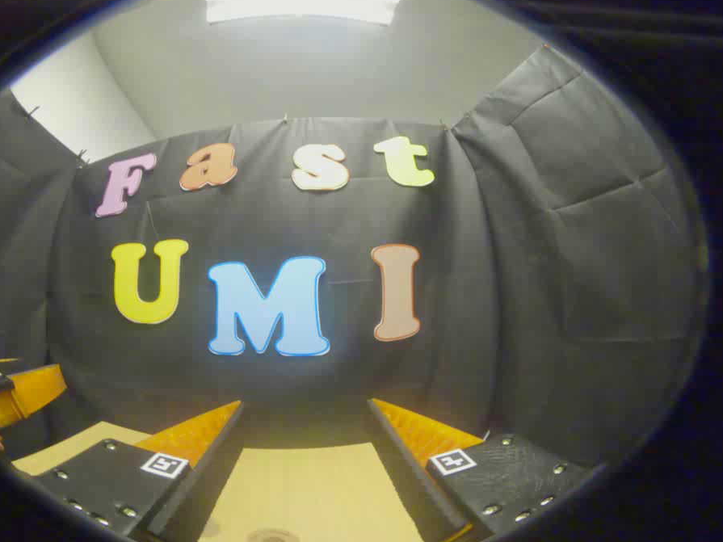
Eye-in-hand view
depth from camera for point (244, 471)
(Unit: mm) Roughly 433 mm.
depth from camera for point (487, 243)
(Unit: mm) Roughly 804 mm.
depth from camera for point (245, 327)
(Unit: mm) Roughly 635 mm.
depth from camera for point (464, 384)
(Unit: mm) Roughly 730 mm.
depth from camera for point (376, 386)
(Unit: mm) Roughly 696 mm.
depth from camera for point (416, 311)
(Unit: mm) Roughly 781 mm.
